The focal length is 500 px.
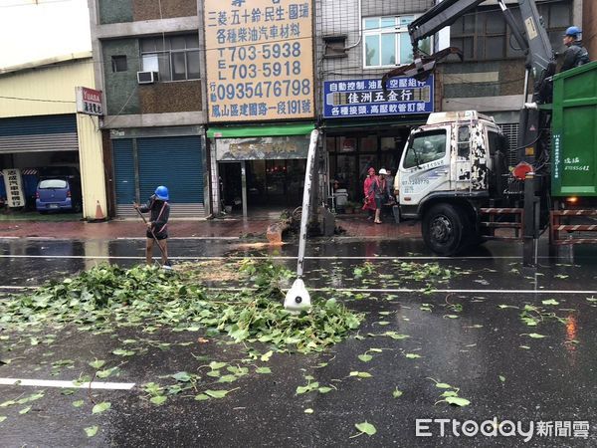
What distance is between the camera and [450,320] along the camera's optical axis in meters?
6.24

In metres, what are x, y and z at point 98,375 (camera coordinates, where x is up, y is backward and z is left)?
(-1.45, -4.82, 1.92)

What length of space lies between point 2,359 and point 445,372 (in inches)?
178

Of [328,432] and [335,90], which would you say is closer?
[328,432]

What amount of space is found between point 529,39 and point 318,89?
9242 mm

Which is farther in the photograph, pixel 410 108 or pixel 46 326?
pixel 410 108

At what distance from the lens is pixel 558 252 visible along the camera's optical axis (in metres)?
10.8

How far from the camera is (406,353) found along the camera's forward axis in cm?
512

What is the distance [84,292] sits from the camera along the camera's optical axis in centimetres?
732

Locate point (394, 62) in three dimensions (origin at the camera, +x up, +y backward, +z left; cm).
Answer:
(582, -1817, -346)

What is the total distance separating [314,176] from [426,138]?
2936 mm

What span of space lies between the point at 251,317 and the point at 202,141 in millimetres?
14832

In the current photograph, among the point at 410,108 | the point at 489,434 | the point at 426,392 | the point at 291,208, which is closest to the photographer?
the point at 489,434

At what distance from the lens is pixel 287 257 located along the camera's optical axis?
37.4 ft

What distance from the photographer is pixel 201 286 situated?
27.7 ft

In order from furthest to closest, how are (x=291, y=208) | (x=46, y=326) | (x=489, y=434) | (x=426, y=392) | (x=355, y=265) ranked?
(x=291, y=208), (x=355, y=265), (x=46, y=326), (x=426, y=392), (x=489, y=434)

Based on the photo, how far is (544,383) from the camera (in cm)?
434

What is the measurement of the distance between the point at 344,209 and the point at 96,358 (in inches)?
583

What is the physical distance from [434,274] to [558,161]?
3.31 m

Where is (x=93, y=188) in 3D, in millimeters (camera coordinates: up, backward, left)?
(1459, -20844, 8488)

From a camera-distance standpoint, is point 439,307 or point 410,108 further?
point 410,108

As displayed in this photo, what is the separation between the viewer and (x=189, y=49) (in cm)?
1981

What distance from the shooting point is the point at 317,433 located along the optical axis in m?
3.65
